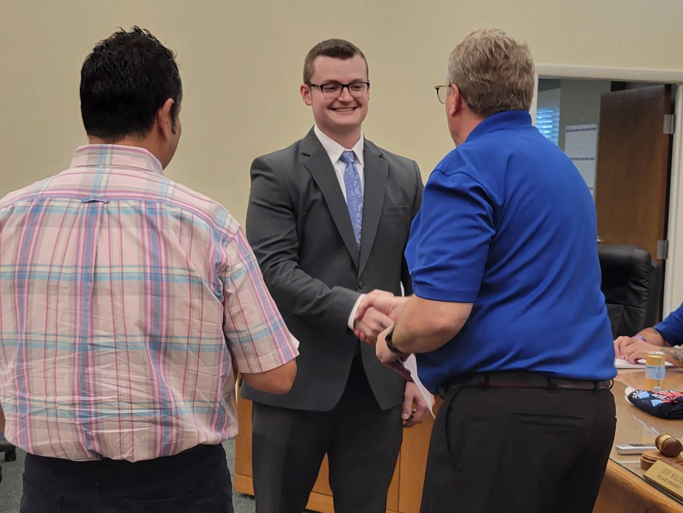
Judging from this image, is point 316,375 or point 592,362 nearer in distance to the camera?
point 592,362

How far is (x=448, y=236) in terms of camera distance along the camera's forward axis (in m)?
1.26

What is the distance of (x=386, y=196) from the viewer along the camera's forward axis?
2023 millimetres

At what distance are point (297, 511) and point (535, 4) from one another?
12.4ft

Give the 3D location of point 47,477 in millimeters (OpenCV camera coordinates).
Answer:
(-480, 359, 1144)

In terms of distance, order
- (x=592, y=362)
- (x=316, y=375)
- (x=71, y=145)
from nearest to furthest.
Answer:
1. (x=592, y=362)
2. (x=316, y=375)
3. (x=71, y=145)

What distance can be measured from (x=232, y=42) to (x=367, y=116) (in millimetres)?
928

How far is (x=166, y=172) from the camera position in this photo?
4.19m

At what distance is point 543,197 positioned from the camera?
128cm

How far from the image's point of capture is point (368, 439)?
6.40ft

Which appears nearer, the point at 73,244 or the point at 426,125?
the point at 73,244

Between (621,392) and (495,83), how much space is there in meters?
1.21

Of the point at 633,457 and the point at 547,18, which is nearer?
the point at 633,457

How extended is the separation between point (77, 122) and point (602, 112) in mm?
3968

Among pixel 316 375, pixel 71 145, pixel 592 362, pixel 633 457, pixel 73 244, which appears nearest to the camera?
pixel 73 244

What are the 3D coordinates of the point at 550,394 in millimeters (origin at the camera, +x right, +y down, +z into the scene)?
(383, 252, 1281)

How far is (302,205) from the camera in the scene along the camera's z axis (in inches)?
75.7

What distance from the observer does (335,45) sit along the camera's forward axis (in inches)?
81.3

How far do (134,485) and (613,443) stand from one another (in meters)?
1.13

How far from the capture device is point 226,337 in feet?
3.94

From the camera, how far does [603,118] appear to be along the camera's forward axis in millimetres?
5605

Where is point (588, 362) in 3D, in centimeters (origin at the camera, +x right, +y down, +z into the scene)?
(46, 20, 131)

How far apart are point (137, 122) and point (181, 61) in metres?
3.15
